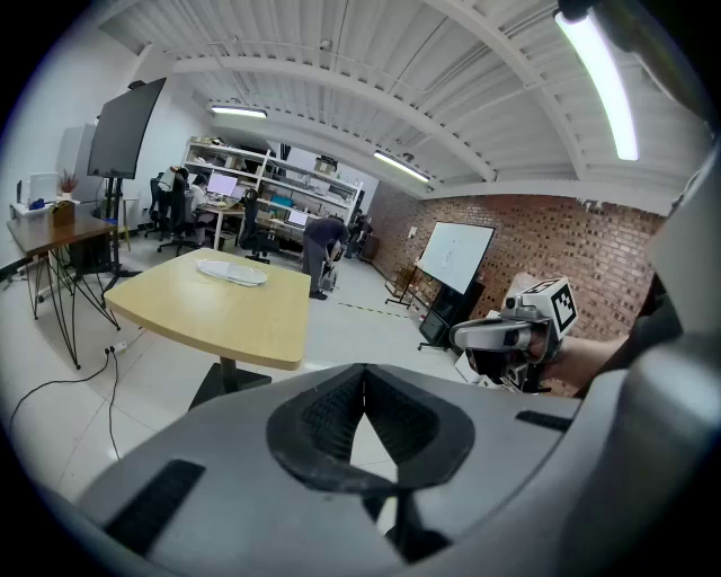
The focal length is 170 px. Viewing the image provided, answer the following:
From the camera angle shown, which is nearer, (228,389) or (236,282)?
(236,282)

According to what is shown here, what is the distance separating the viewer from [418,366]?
5.617ft

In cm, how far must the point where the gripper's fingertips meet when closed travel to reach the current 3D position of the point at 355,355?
159.6

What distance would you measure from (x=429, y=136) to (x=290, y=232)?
119.02 inches

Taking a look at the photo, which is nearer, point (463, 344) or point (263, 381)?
point (463, 344)

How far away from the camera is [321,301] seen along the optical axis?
92.19 inches

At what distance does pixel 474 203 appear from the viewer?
2537 mm

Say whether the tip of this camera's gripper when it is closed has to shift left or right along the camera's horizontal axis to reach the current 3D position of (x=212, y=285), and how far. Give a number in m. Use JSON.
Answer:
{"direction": "left", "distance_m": 0.515}

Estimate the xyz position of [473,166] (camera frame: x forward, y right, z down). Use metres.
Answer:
(2.125, 1.790, -1.862)

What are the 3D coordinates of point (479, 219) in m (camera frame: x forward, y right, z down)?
(2.386, 1.930, -1.038)

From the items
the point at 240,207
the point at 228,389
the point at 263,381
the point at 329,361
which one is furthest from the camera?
the point at 240,207

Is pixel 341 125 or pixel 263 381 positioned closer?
pixel 263 381

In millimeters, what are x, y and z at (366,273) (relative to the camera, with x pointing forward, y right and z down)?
(4763, 136, -254)

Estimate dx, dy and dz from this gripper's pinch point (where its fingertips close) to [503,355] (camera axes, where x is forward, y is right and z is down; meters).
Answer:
(0.092, 0.205, 0.057)

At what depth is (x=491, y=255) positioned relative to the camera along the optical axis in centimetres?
206.9

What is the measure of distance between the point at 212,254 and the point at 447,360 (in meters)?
2.557

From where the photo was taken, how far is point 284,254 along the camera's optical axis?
3.544 meters

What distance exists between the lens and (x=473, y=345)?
17.9cm

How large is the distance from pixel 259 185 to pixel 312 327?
3.048 m

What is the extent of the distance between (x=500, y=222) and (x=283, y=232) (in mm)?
3885

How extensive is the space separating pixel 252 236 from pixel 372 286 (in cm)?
254.8

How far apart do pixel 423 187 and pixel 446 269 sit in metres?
2.886

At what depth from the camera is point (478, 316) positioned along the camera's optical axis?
2059mm

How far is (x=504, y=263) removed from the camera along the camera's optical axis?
1.869m

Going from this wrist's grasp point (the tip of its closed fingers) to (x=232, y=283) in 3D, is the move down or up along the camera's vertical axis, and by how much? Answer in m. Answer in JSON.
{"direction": "up", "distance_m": 0.049}

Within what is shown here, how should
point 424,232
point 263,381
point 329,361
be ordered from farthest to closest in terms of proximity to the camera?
point 424,232
point 329,361
point 263,381

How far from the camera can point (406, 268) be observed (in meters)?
3.769
